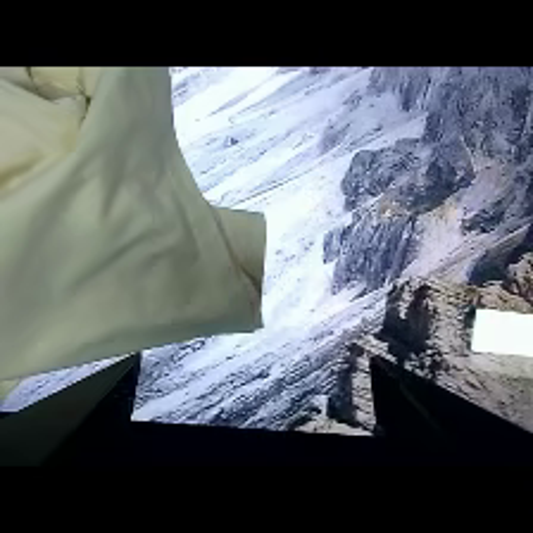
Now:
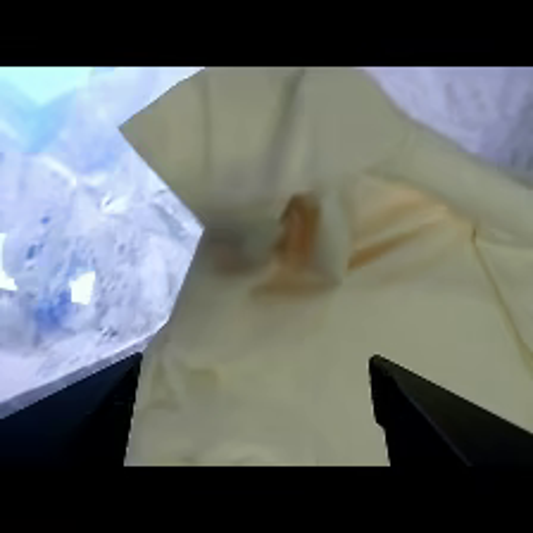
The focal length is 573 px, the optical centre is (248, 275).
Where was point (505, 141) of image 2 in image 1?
out of view
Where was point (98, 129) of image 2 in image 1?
out of view
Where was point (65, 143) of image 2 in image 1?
out of view
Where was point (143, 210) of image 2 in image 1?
out of view
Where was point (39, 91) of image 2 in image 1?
out of view
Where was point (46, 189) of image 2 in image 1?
out of view
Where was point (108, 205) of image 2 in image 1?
out of view
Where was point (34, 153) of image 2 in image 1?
out of view
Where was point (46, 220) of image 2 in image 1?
out of view
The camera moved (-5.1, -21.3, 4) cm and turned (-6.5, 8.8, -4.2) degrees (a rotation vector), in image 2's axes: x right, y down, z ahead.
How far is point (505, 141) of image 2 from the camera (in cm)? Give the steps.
Same point in image 1: out of view, so can't triangulate
Depth ≈ 38.2 cm
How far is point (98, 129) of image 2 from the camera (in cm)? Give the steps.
Same point in image 1: out of view, so can't triangulate
Depth ≈ 30.4 cm
